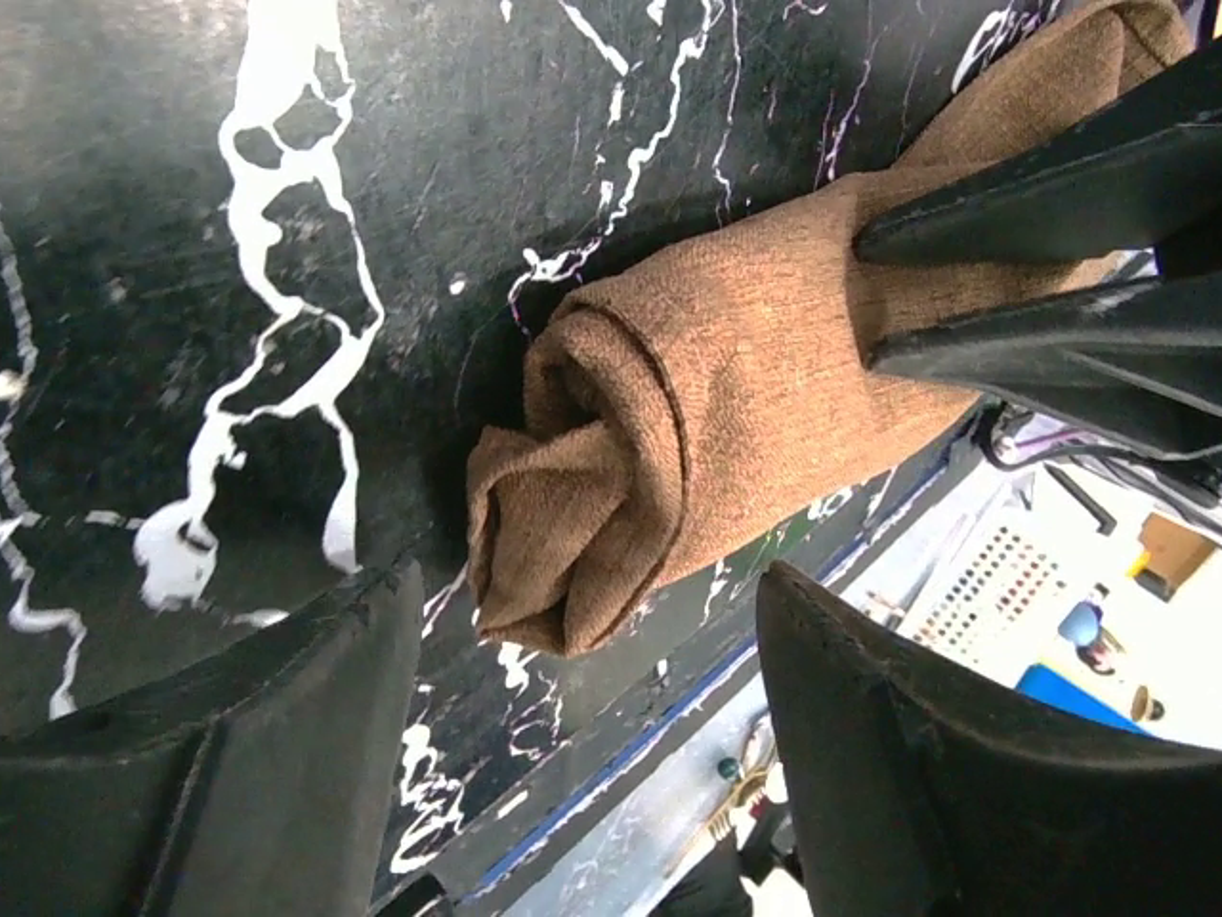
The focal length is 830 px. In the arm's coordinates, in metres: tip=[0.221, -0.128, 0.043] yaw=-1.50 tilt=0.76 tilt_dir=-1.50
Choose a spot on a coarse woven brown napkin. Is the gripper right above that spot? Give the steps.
Coarse woven brown napkin: pixel (711, 411)
Where the gripper would land: (556, 538)
Offset right in the picture ≈ 0.029 m
Offset up in the picture ≈ 0.019 m
Picture right, in the arm's axes = (cos(yaw), sin(yaw)) = (cos(-1.50), sin(-1.50)) = (0.071, -0.997)
Picture up, in the arm's axes = (-sin(yaw), cos(yaw)) = (0.997, 0.071)
Move = offset right × picture right + offset up × picture up = 0.029 × (0.071, -0.997) + 0.019 × (0.997, 0.071) = (0.021, -0.028) m
New position = tip + move = (0.221, -0.128) + (0.021, -0.028) = (0.242, -0.156) m
Distance to move = √(0.021² + (-0.028)²) = 0.035 m
Lined up (within 0.02 m)? 0.035 ≥ 0.02, so no
